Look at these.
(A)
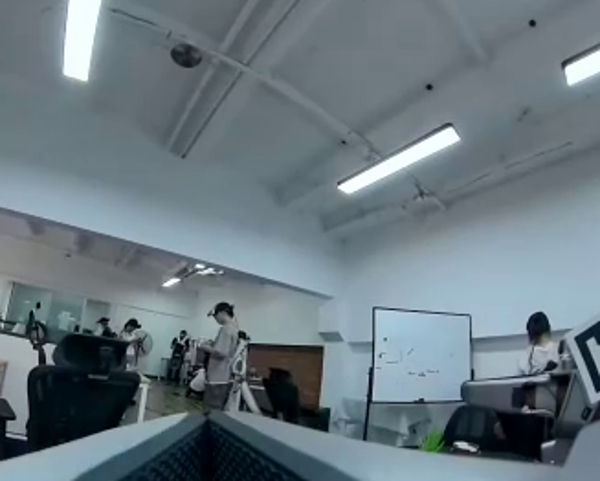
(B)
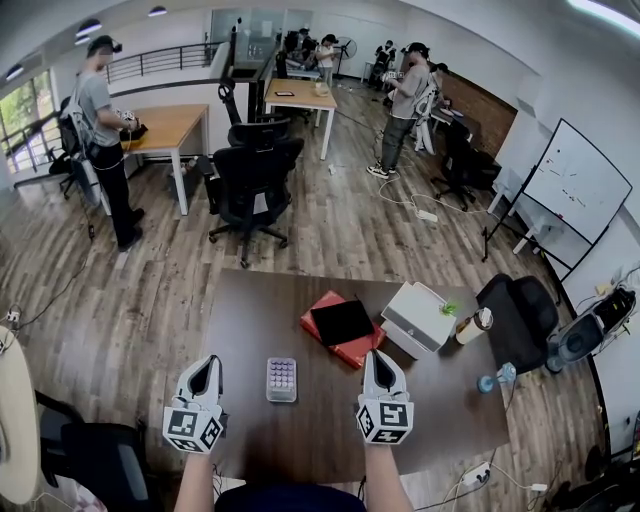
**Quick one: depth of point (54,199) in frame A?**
1.99 m

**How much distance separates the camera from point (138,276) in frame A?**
4.76 m

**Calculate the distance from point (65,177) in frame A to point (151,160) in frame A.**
1.00 m

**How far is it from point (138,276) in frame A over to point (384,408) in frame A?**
4.71 m

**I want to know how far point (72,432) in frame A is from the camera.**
0.70 m

